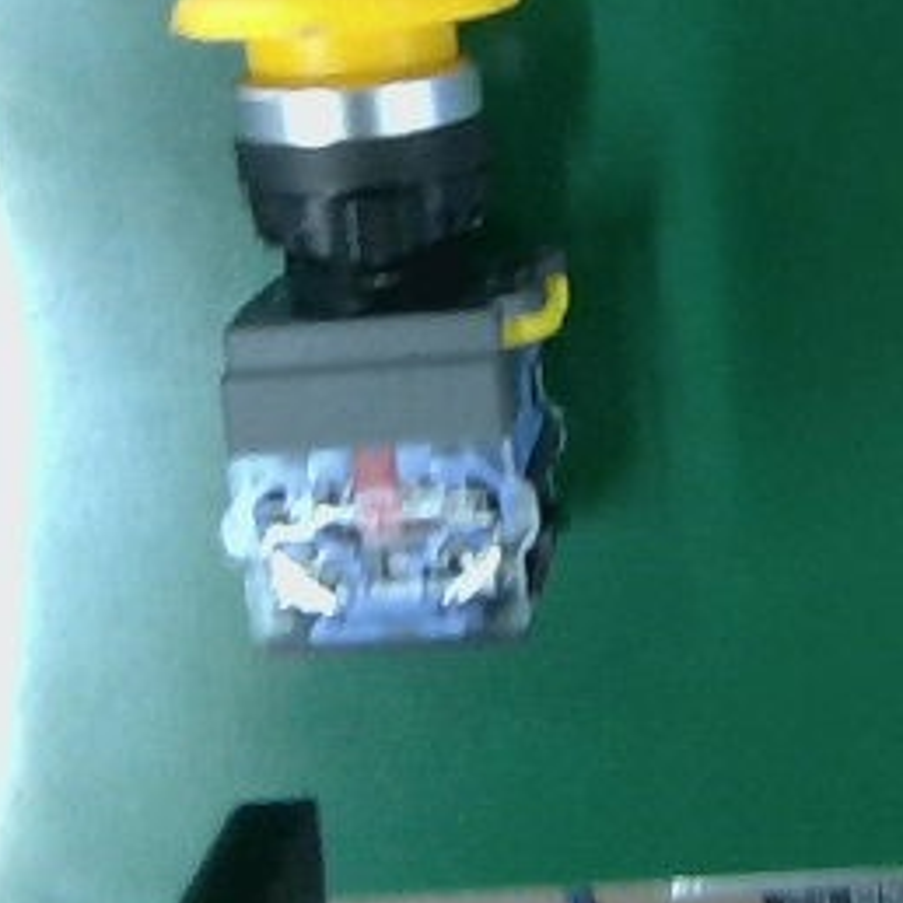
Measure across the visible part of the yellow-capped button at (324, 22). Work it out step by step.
Real size ≈ 3.8 cm
Edges: (173, 31), (498, 12)
Size in pixels = sqrt((498 - 173)^2 + (31 - 12)^2) = 326 px
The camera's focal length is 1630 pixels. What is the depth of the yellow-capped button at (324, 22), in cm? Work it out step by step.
Depth = focal length * real size / size in pixels = 1630 * 3.8 / 326 = 19.0 cm
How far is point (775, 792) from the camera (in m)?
0.219
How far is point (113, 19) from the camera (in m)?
0.206
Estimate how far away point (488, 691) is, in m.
0.218
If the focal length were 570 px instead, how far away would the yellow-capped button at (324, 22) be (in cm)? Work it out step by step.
Depth = focal length * real size / size in pixels = 570 * 3.8 / 326 = 6.6 cm
